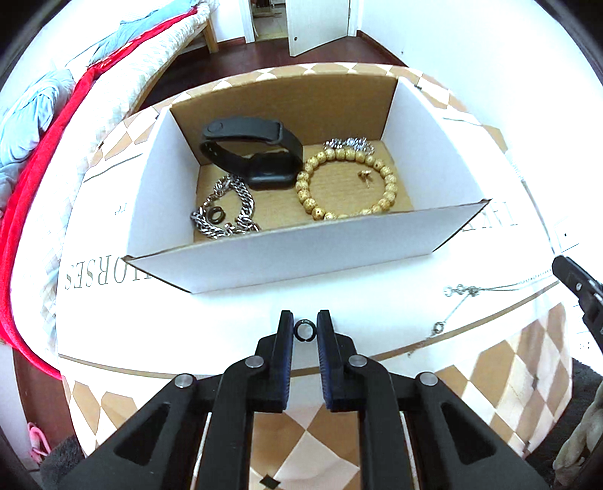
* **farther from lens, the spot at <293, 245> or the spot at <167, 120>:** spot at <167, 120>
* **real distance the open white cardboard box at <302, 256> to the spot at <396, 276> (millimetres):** 74
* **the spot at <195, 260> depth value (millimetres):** 92
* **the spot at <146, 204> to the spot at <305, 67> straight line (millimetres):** 293
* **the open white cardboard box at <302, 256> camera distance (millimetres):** 110
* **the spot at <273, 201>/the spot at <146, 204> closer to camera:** spot at <146, 204>
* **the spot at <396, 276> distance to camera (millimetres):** 147
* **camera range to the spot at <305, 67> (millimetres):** 246
